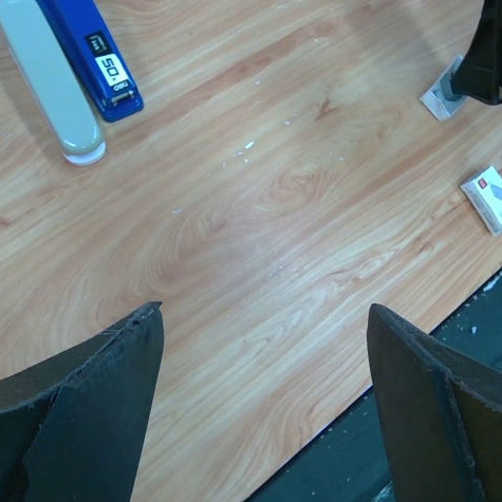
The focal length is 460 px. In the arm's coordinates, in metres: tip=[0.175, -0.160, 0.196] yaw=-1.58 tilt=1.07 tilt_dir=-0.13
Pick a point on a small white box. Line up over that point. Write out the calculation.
Small white box: at (488, 192)
Spot straight below the gripper: (204, 323)
Offset right in the picture ≈ 0.239 m
Offset up in the picture ≈ 0.115 m
Picture right, in the arm's axes = (cos(yaw), sin(yaw)) = (cos(-1.58), sin(-1.58)) = (-0.009, -1.000)
Picture up, in the arm's axes = (-sin(yaw), cos(yaw)) = (1.000, -0.009)
Move = offset right × picture right + offset up × picture up = 0.239 × (-0.009, -1.000) + 0.115 × (1.000, -0.009) = (0.113, -0.240) m
Goal = tip + move = (0.175, -0.160) + (0.113, -0.240) = (0.288, -0.400) m
Length of the move = √(0.113² + (-0.240)²) = 0.265 m
Already lined up (within 0.02 m)? 0.265 ≥ 0.02, so no
